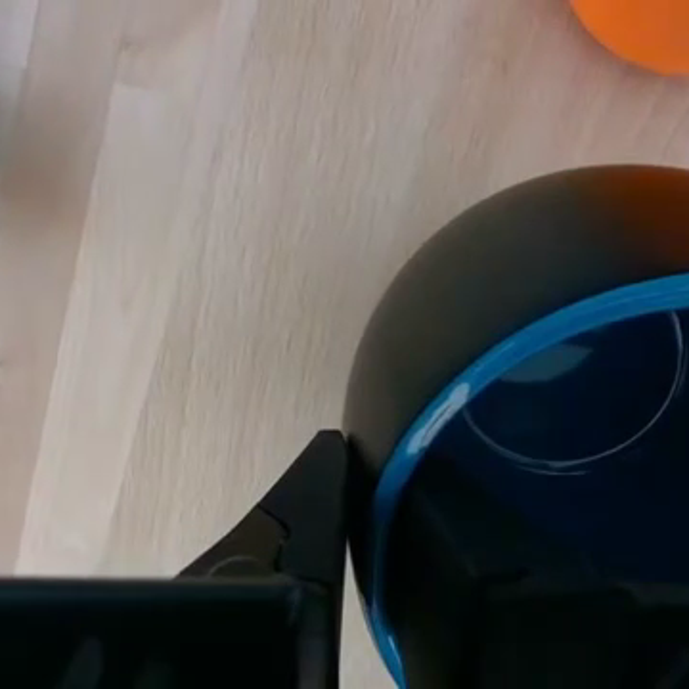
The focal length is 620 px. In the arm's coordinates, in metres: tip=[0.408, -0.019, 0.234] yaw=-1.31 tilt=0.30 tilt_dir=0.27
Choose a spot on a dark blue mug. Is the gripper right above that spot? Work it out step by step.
Dark blue mug: pixel (609, 477)
Where the gripper would land: (329, 364)
Offset right in the image ≈ 0.066 m
Offset up in the image ≈ -0.016 m
Image right, in the arm's axes = (cos(yaw), sin(yaw)) = (cos(-1.31), sin(-1.31)) = (0.258, -0.966)
Image up, in the arm's axes = (-sin(yaw), cos(yaw)) = (0.966, 0.258)
Move = offset right · image right + offset up · image up = 0.066 · (0.258, -0.966) + (-0.016) · (0.966, 0.258) = (0.002, -0.068) m
New position = tip + move = (0.408, -0.019) + (0.002, -0.068) = (0.410, -0.087) m
Length of the move = √(0.002² + (-0.068)²) = 0.068 m
Lined up (within 0.02 m)? 0.068 ≥ 0.02, so no
